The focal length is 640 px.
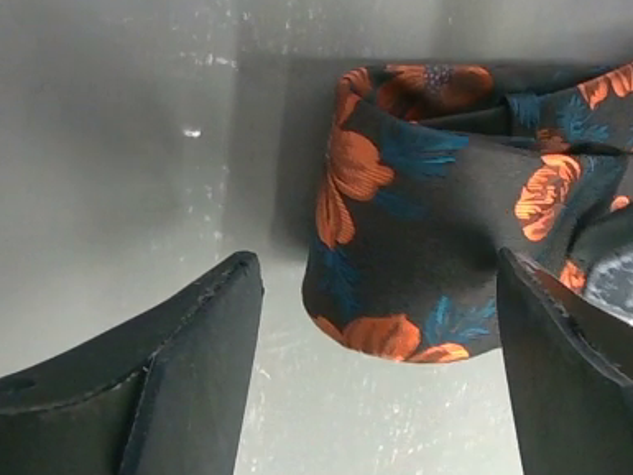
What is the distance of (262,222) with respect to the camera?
0.177 metres

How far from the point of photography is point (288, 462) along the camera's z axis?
22.3cm

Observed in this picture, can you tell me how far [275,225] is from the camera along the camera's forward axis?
180 mm

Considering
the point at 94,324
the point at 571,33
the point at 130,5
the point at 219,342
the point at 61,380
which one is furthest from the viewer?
the point at 571,33

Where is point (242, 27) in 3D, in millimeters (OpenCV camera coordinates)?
(-17, -50, 151)

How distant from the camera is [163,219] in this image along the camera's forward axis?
162mm

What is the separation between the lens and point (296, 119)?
6.64 inches

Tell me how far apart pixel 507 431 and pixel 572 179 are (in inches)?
6.77

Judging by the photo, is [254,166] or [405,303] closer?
[405,303]

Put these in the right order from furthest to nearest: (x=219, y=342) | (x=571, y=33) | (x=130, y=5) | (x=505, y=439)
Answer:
(x=505, y=439), (x=571, y=33), (x=130, y=5), (x=219, y=342)

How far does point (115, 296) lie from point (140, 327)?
0.067 m

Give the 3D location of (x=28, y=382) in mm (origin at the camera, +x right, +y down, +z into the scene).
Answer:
(-34, 17, 80)

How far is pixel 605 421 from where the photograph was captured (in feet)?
0.247

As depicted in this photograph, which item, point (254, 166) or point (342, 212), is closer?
point (342, 212)

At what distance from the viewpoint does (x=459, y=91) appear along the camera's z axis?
0.601 ft

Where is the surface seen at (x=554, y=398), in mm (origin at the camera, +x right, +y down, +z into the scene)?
(37, 25, 98)

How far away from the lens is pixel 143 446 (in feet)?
0.269

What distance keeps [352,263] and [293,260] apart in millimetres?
43

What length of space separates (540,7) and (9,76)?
0.153m

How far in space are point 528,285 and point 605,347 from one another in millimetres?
31

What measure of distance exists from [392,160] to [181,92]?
0.171 feet

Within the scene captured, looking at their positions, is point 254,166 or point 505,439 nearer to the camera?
point 254,166

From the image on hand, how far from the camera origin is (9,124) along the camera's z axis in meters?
0.136
